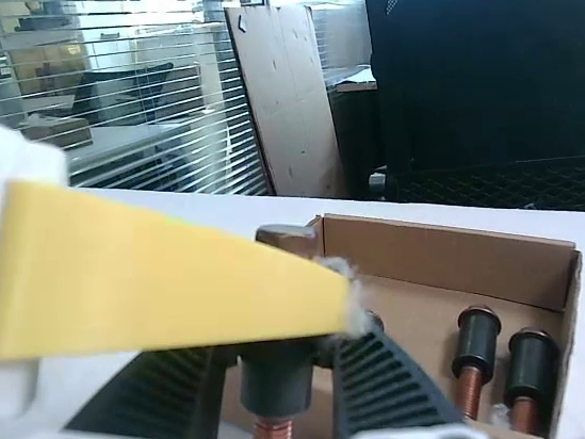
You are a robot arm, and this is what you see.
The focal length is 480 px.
From the camera, how far is the cardboard box at [447, 256]?
[A] 41.1 centimeters
[B] 19.8 centimeters
[C] 59.2 centimeters
[D] 28.5 centimeters
Answer:
D
Camera-to-black sleeve at [270, 379] range?
[A] 6.9 centimeters
[B] 11.8 centimeters
Answer:
B
Need depth of the surface at [2, 427] from the camera.
[A] 24.9 centimeters
[B] 50.4 centimeters
Answer:
A
Guess how far the surface at [579, 388] is from the lens.
[A] 22.0 centimeters
[B] 42.9 centimeters
Answer:
A
How far back from the lens is the surface at [555, 139]?
[A] 63.6 centimeters
[B] 90.6 centimeters
Answer:
A
What's the camera depth reading for the surface at [418, 432]?
[A] 7.7 centimeters
[B] 21.0 centimeters
[C] 34.8 centimeters
[D] 12.7 centimeters
Answer:
A
For my depth test, please say which of the surface at [437, 413] and the surface at [354, 19] is the farther object.
[A] the surface at [354, 19]
[B] the surface at [437, 413]
Answer:
A
